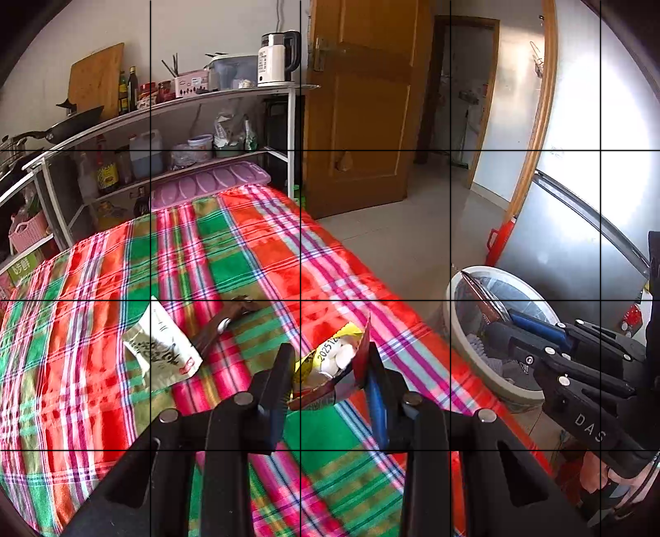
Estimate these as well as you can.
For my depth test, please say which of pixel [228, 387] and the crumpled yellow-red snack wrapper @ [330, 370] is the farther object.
pixel [228, 387]

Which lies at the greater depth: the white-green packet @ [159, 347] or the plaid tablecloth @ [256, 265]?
the plaid tablecloth

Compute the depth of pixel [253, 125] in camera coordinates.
1.095 metres

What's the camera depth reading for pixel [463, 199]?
1.909 metres

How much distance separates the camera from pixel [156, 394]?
0.150 metres

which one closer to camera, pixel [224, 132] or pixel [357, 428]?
pixel [357, 428]

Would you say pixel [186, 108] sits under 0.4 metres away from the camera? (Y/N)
N

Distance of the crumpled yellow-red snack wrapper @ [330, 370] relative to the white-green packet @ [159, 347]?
0.162 metres

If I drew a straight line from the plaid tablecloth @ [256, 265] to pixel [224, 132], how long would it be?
0.992 metres

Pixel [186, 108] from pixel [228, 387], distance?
1.320 metres

